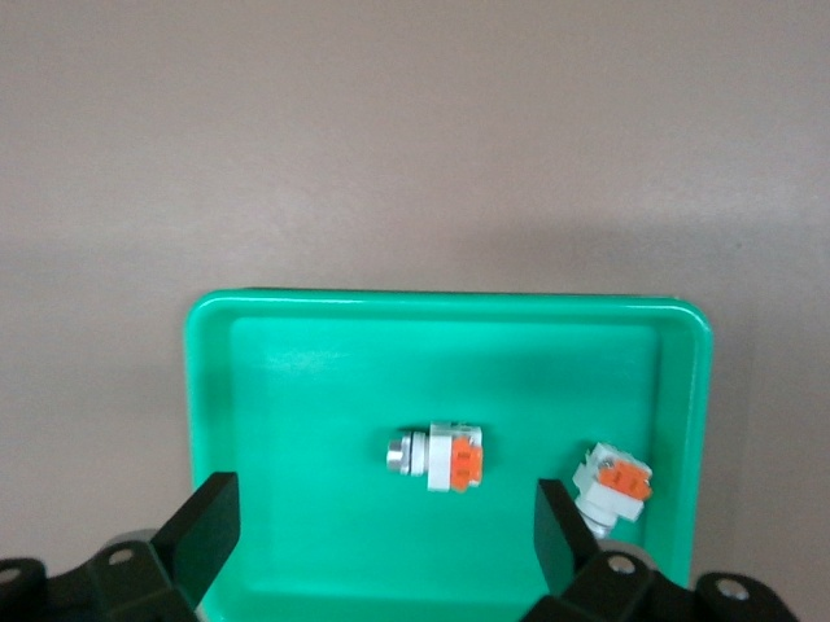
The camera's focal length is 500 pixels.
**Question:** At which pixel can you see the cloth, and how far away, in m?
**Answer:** Cloth not visible.

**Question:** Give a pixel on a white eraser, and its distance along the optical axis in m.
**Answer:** Not in view.

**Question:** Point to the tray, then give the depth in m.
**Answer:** column 323, row 388, 0.350 m

